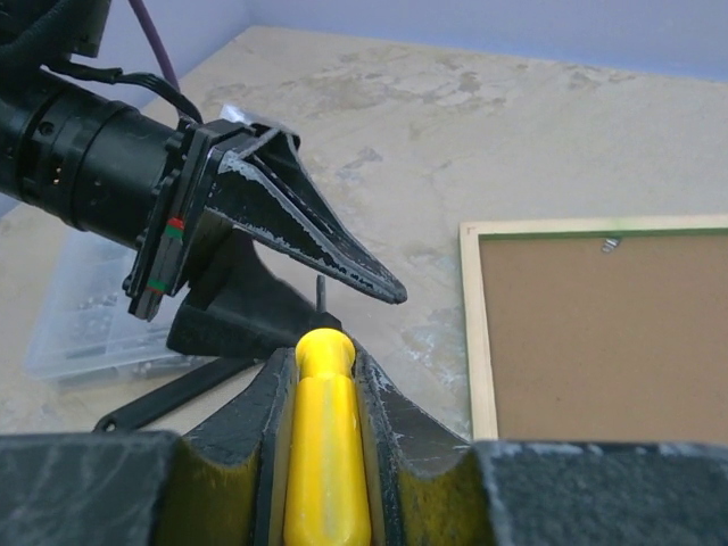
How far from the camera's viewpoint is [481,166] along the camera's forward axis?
1.642 feet

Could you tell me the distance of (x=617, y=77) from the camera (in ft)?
1.89

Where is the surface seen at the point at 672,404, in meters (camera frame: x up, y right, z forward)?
(-0.082, 0.192, 0.316)

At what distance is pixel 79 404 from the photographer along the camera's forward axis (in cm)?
37.0

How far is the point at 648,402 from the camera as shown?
318 millimetres

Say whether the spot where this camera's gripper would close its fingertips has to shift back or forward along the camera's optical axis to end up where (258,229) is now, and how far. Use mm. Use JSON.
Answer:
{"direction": "forward", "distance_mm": 33}

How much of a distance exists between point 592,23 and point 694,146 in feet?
0.65

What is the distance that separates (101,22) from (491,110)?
449 millimetres

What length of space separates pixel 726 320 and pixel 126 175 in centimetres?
38.6

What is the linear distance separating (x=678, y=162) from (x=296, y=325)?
0.44 m

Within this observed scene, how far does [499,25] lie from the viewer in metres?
0.63

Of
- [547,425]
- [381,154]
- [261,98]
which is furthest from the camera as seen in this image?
[261,98]

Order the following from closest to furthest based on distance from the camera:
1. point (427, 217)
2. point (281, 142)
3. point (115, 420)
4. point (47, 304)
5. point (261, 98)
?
point (281, 142), point (115, 420), point (47, 304), point (427, 217), point (261, 98)

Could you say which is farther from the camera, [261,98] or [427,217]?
[261,98]

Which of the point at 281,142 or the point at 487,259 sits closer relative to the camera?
the point at 281,142

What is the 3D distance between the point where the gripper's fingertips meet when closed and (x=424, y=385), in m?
0.22

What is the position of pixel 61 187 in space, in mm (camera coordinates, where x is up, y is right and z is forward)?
(35, -122, 192)

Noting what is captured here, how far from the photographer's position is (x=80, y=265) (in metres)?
0.41

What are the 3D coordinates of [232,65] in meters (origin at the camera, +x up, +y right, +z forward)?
(0.302, -0.192, 0.710)

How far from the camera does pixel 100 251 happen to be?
0.42 m

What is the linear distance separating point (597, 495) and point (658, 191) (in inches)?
19.47

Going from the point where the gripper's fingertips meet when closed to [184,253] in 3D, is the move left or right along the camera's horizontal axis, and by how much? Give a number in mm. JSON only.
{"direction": "left", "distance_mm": 58}

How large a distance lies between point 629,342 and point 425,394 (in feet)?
0.47

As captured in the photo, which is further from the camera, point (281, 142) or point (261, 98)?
point (261, 98)

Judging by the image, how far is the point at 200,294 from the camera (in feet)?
0.64

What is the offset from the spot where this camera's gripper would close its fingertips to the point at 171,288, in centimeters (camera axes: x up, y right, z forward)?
(2.2, -6.5, 4.1)

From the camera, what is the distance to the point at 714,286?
370mm
